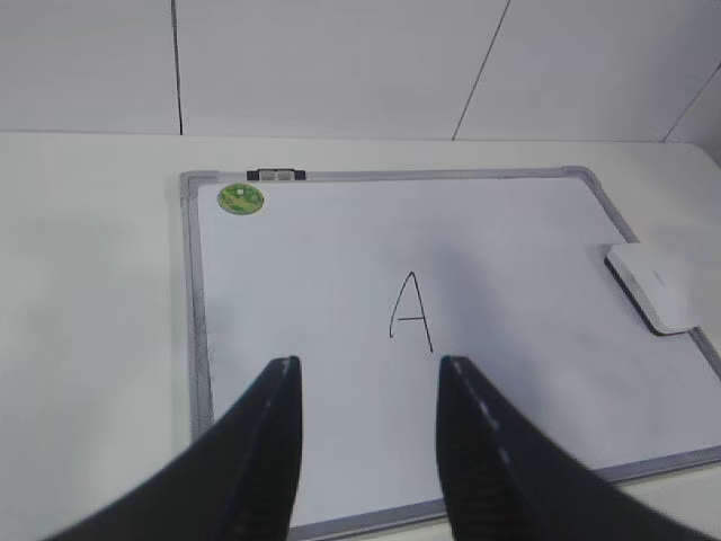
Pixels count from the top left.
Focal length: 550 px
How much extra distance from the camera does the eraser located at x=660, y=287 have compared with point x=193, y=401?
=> 6.9 in
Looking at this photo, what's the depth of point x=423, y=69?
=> 29.3 in
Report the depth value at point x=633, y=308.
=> 27.3 in
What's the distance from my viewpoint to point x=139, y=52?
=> 25.6 in
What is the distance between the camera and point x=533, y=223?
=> 30.0 in
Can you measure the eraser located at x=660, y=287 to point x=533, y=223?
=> 6.8 in
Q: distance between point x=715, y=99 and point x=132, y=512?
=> 41.7 in
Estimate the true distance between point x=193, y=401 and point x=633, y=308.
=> 20.9 in
